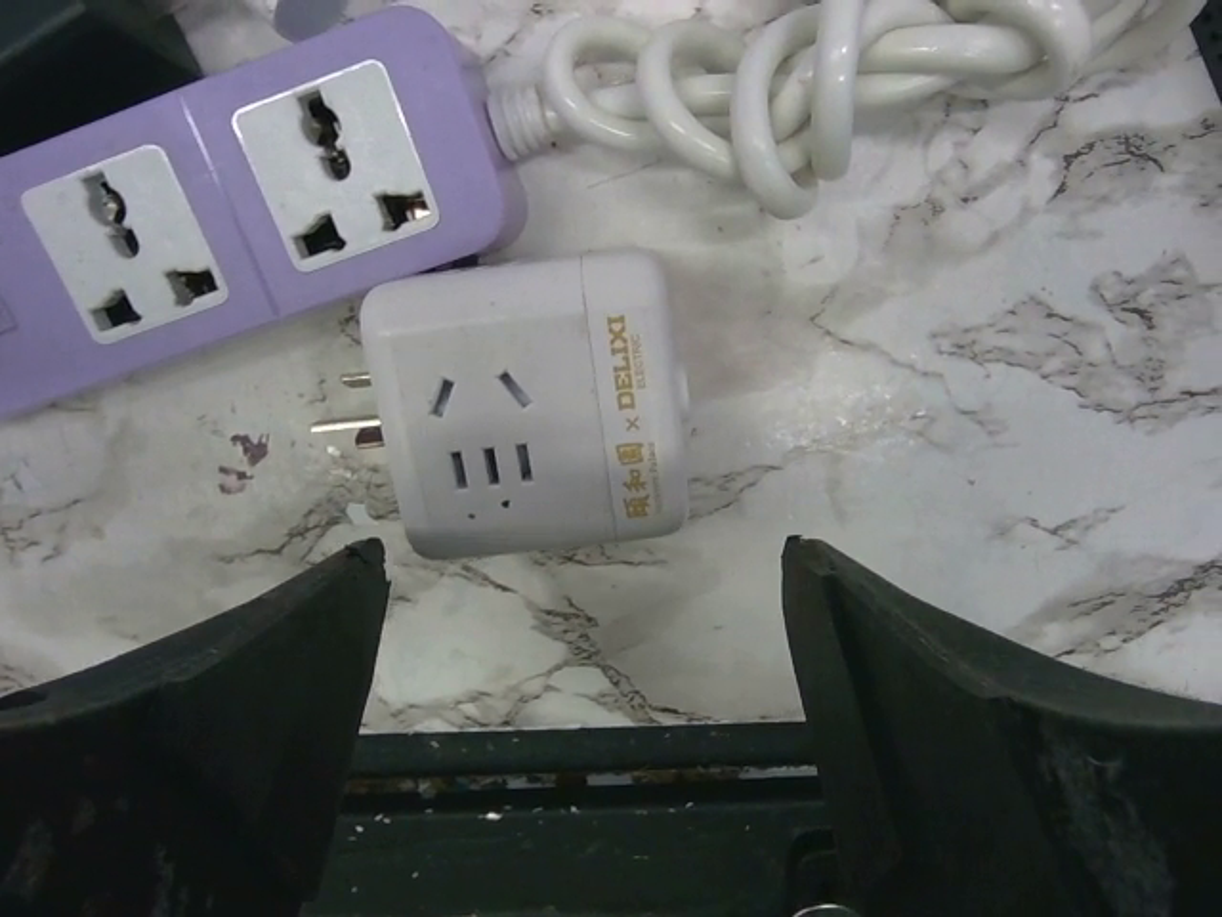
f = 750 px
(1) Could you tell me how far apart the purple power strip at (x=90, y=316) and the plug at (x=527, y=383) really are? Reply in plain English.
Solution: roughly 4.0 inches
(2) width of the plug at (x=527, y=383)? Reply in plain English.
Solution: Something like 2.3 inches.
